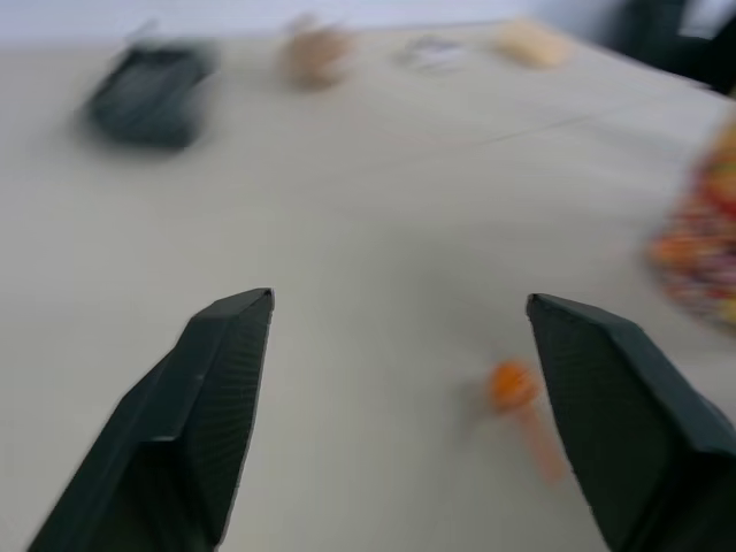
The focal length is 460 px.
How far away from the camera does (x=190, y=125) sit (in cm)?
36.8

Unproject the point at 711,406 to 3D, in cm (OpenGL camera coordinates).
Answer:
(4.6, -1.7, -6.0)

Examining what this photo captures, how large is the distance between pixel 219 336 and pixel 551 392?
66mm

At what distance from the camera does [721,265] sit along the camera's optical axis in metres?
0.313

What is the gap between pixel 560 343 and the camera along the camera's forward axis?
0.089m

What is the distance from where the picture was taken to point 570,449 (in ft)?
0.265

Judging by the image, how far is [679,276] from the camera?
1.132 ft

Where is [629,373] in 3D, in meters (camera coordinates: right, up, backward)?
(0.039, -0.014, -0.066)

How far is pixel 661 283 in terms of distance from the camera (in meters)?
0.359

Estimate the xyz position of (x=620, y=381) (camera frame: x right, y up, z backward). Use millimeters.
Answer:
(38, -16, -68)

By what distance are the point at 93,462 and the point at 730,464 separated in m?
0.081

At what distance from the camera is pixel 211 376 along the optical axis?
65mm

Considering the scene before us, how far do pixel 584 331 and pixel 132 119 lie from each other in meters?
0.386

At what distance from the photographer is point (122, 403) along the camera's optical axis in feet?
0.204

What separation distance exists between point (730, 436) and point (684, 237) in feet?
1.137

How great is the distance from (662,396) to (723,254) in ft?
1.064

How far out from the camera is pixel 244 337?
8.2 centimetres

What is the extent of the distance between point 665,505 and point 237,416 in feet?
0.213
